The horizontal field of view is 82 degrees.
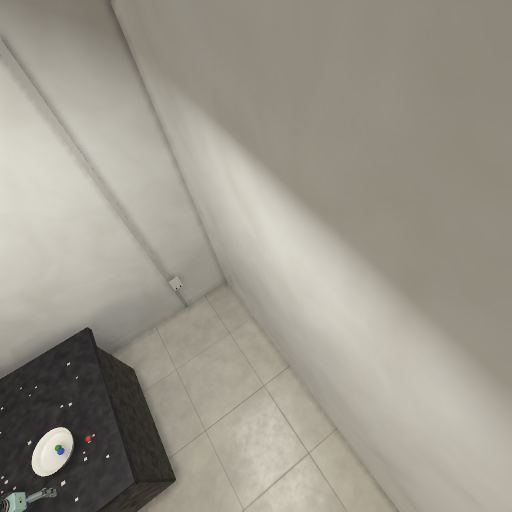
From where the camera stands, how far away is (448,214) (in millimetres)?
371

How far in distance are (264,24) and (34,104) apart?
118.6cm

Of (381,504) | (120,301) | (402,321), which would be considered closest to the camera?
(402,321)

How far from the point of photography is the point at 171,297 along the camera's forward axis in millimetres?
2435

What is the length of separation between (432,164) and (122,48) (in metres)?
1.40

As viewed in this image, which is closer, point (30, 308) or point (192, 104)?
point (192, 104)

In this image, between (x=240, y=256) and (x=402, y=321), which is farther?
(x=240, y=256)

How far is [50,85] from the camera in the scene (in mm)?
1178

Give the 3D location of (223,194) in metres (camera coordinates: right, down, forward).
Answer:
(-0.136, -0.258, 1.223)

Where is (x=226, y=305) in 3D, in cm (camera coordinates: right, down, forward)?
(-26.0, 43.7, 257.6)

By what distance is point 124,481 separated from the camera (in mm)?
1298

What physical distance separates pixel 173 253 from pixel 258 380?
3.699 feet

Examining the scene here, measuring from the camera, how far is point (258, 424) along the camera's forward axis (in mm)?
1991

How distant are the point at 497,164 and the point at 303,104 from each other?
30.6 cm

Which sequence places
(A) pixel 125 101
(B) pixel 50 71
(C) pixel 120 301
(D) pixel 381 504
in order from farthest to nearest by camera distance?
(C) pixel 120 301
(D) pixel 381 504
(A) pixel 125 101
(B) pixel 50 71

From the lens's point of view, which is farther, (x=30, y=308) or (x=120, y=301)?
(x=120, y=301)

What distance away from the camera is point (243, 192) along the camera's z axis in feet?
3.26

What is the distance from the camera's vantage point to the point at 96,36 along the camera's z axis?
1.16 meters

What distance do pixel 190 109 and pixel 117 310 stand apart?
1692mm

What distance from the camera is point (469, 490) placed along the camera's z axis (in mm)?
744

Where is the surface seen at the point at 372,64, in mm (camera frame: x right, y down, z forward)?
(140, -230, 350)

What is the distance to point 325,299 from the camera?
2.891ft

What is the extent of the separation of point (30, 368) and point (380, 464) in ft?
6.45
